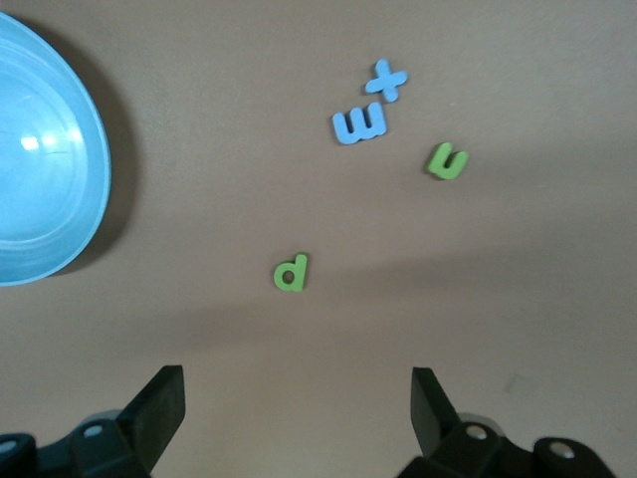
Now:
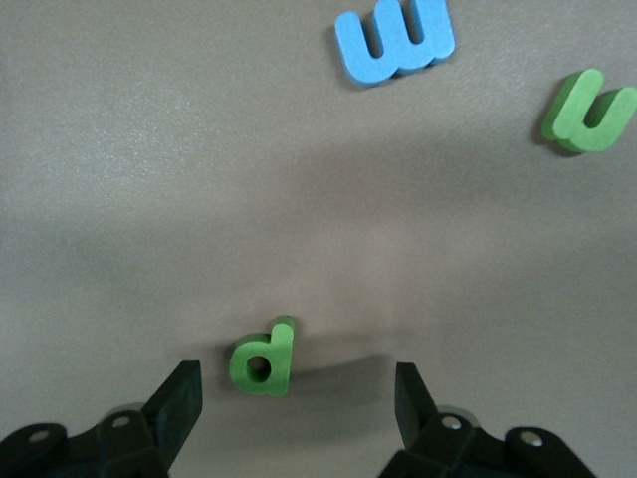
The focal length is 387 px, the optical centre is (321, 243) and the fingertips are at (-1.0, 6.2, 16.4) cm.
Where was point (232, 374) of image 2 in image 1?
[275, 279]
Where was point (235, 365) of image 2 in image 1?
[276, 275]
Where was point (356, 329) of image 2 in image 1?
[337, 260]
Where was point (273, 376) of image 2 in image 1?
[295, 281]
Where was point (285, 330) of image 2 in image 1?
[302, 257]
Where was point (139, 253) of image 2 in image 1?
[229, 218]
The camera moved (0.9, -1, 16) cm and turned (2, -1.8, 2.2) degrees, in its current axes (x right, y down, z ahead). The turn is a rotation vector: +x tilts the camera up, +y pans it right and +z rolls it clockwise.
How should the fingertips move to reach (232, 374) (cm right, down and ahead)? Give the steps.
In image 1: (275, 279)
Lens distortion: small
Corrected for the turn = (275, 279) rotated by (-2, 1.8, -2.2) degrees = (289, 294)
Shift in y = 294 - 374 = -80 px
Pixels from centre = 294 - 243 = 51 px
Depth = (focal length · move down - pixels from centre · move ahead) / shift = (387 · (-1) - 51 · 16) / (-80) = (-387 - 816) / (-80) = -1203 / (-80) = 15.0 cm
Right of the camera = (x - centre x) · depth / focal length = (232 - 321) · 15.0 / 387 = -3.4 cm
Down from the camera = (y - centre y) · depth / focal length = (374 - 243) · 15.0 / 387 = 5.1 cm
Offset = (right, down, depth) - fingertips = (-3.4, 5.1, 15.0) - (-1.0, 6.2, 16.4) = (-2.4, -1.1, -1.4) cm
Between the fingers? maybe
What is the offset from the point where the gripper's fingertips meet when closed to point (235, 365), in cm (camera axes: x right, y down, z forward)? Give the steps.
In image 1: (276, 275)
Lens distortion: small
Corrected for the turn = (276, 275) rotated by (-2, 1.8, -2.2) degrees = (290, 290)
Shift in y = 290 - 365 = -75 px
Pixels from centre = 290 - 243 = 47 px
Depth = (focal length · move down - pixels from centre · move ahead) / shift = (387 · (-1) - 47 · 16) / (-75) = (-387 - 752) / (-75) = -1139 / (-75) = 15.2 cm
Right of the camera = (x - centre x) · depth / focal length = (235 - 321) · 15.2 / 387 = -3.4 cm
Down from the camera = (y - centre y) · depth / focal length = (365 - 243) · 15.2 / 387 = 4.8 cm
Offset = (right, down, depth) - fingertips = (-3.4, 4.8, 15.2) - (-1.0, 6.2, 16.4) = (-2.4, -1.4, -1.2) cm
Between the fingers? maybe
